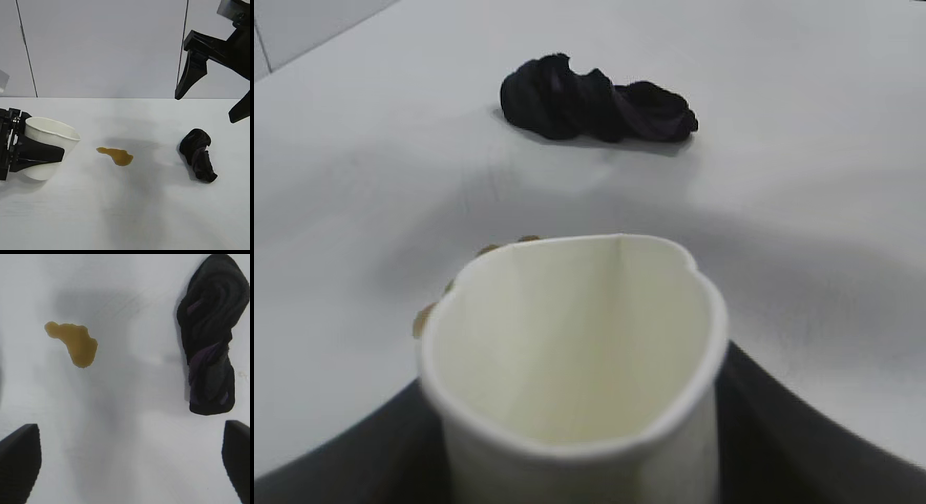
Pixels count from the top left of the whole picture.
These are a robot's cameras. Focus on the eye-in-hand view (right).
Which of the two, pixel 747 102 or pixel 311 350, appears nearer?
pixel 311 350

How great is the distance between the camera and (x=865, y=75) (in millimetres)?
382

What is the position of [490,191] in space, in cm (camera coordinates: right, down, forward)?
(-5.5, -2.4, 28.0)

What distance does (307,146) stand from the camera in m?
0.299

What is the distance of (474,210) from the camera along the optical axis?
0.271 meters

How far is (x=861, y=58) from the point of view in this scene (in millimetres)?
402

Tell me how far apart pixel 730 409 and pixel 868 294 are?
0.577ft

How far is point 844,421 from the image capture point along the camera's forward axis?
19.2 cm

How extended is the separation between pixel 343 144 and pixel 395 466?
271 millimetres

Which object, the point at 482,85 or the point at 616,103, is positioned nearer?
the point at 616,103

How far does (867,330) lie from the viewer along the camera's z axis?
228mm

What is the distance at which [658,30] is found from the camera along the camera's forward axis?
16.87 inches

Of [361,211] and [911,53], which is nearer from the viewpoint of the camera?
[361,211]

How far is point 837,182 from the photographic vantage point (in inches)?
11.69

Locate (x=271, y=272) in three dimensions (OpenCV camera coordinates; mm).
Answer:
(-139, 15, 234)

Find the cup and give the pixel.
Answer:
(581,359)

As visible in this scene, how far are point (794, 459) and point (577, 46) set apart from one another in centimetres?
37.9
